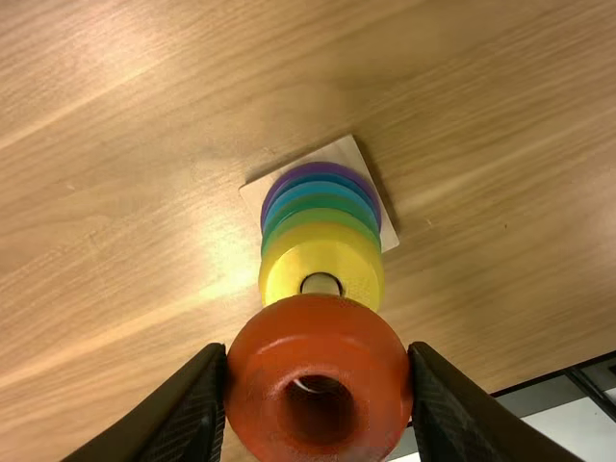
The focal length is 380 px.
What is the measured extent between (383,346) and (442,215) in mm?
215

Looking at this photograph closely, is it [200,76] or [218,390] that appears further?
[200,76]

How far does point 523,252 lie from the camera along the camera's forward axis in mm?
284

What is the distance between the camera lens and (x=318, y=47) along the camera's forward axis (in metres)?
0.24

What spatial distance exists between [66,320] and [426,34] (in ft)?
1.13

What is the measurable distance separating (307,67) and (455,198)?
5.47 inches

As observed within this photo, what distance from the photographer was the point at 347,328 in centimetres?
7.9

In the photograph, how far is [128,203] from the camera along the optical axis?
27.6 cm

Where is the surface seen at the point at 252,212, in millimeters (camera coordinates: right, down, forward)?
(-40, -12, 260)

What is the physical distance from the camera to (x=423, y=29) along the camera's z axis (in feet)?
0.79

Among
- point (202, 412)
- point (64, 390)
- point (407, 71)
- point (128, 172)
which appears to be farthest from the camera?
point (64, 390)

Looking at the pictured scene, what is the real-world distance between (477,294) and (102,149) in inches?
11.80

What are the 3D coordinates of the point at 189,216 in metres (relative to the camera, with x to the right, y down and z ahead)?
(-0.090, -0.010, 0.278)

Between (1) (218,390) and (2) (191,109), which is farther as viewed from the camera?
(2) (191,109)

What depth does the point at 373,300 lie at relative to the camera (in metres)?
0.15

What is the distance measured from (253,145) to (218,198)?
0.05m

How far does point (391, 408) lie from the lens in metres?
0.08

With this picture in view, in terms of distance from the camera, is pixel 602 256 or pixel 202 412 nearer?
pixel 202 412

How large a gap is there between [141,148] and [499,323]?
304 mm

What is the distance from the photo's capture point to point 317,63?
0.812ft

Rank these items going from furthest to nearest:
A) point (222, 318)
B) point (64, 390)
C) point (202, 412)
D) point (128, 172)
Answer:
point (64, 390)
point (222, 318)
point (128, 172)
point (202, 412)

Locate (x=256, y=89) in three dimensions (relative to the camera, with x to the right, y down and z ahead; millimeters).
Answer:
(-37, -94, 252)

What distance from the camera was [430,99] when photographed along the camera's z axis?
25.3cm
